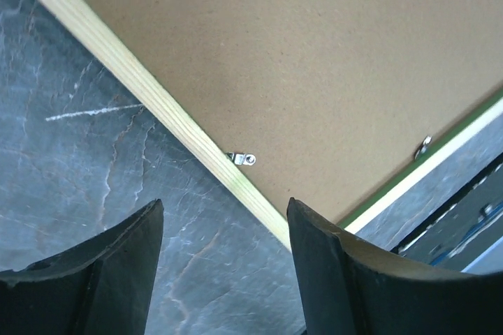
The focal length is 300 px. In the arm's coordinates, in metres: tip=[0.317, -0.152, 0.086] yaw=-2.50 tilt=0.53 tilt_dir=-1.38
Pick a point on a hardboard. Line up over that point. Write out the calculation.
Hardboard: at (316, 84)
Where the gripper would land: (203, 158)
Offset right in the picture ≈ 0.082 m
Offset up in the picture ≈ 0.046 m
Picture right, in the arm's axes = (cos(yaw), sin(yaw)) = (cos(-2.50), sin(-2.50)) = (-0.801, -0.598)
Picture up, in the arm's axes = (-sin(yaw), cos(yaw)) = (0.598, -0.801)
Move = offset right × picture right + offset up × picture up = 0.082 × (-0.801, -0.598) + 0.046 × (0.598, -0.801) = (-0.038, -0.086) m
New position = tip + move = (0.317, -0.152) + (-0.038, -0.086) = (0.279, -0.238) m
Distance to move = √((-0.038)² + (-0.086)²) = 0.094 m
Lined up to begin with (within 0.02 m)? 0.094 ≥ 0.02, so no
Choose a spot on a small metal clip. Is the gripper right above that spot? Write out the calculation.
Small metal clip: at (240, 158)
Where the gripper would land: (203, 158)
Offset right in the picture ≈ 0.028 m
Offset up in the picture ≈ -0.005 m
Picture right, in the arm's axes = (cos(yaw), sin(yaw)) = (cos(-2.50), sin(-2.50)) = (-0.801, -0.598)
Picture up, in the arm's axes = (-sin(yaw), cos(yaw)) = (0.598, -0.801)
Move = offset right × picture right + offset up × picture up = 0.028 × (-0.801, -0.598) + (-0.005) × (0.598, -0.801) = (-0.025, -0.013) m
New position = tip + move = (0.317, -0.152) + (-0.025, -0.013) = (0.292, -0.165) m
Distance to move = √((-0.025)² + (-0.013)²) = 0.028 m
Lined up (within 0.02 m)? 0.028 ≥ 0.02, so no
